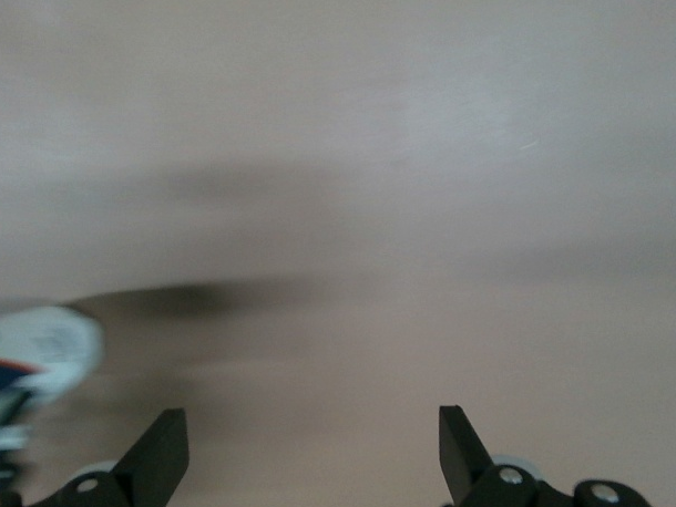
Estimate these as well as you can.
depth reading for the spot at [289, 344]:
40.6 centimeters
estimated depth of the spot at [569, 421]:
43.0 centimeters
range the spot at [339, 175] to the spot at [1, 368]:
29.8 centimeters
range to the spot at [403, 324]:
40.4 centimeters
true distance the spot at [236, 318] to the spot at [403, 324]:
15.7 centimeters
